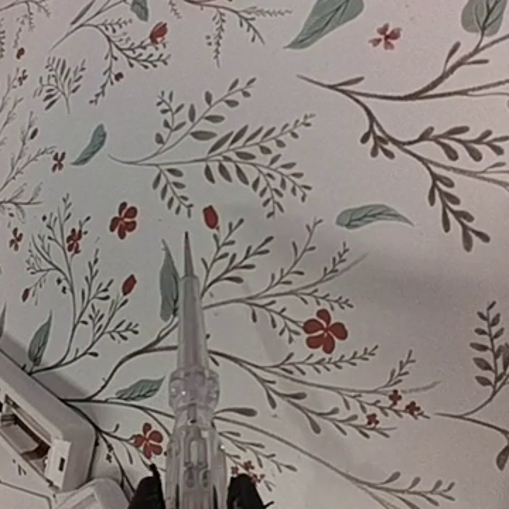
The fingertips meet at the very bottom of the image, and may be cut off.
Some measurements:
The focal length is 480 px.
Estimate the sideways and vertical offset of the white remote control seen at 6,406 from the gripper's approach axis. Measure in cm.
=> 9.6 to the left, 8.5 down
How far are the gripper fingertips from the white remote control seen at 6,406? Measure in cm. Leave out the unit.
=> 16.9
